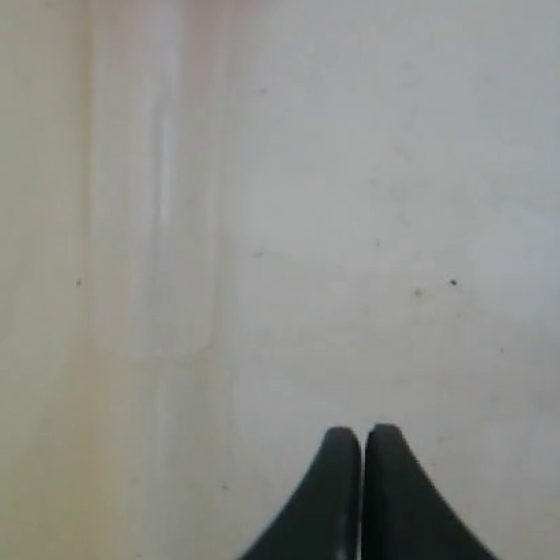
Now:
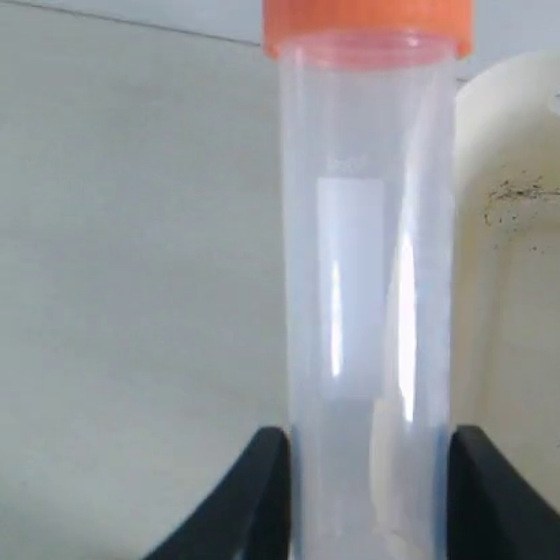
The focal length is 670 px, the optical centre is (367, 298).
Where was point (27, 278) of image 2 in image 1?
out of view
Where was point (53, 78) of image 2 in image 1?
out of view
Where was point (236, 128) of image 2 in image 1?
out of view
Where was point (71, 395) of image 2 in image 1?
out of view
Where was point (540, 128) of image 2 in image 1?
out of view
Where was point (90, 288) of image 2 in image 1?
out of view
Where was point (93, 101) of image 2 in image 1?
out of view
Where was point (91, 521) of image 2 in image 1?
out of view
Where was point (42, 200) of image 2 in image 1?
out of view
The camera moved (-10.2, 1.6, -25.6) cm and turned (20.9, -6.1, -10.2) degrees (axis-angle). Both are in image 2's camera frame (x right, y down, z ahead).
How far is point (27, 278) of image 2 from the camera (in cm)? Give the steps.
In image 1: out of view, so can't triangulate
Depth by eye ≈ 49.8 cm
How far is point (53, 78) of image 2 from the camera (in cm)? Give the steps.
In image 1: out of view, so can't triangulate
Depth by eye ≈ 53.8 cm
